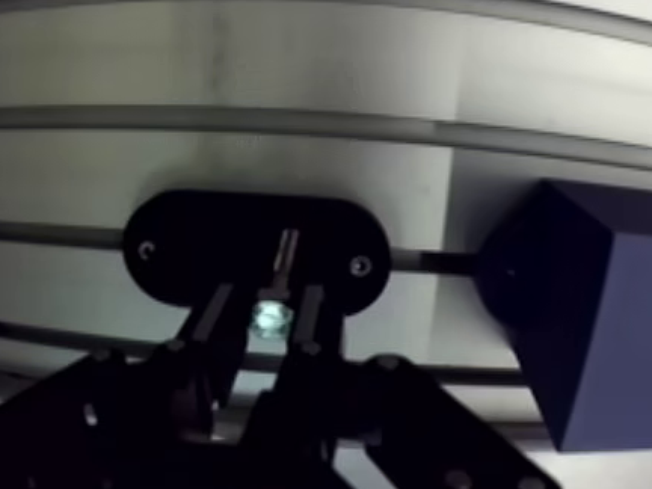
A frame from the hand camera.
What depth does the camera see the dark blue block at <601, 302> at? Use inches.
It's 5.8 in away.
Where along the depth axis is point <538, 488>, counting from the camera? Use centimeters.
Roughly 8.8 cm from the viewpoint.
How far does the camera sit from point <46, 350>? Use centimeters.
24.8 cm or so.
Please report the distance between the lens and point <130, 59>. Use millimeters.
204 mm from the camera.
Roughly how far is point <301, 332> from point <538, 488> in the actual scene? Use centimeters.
Close to 7.3 cm.
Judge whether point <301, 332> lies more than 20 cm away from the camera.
nope
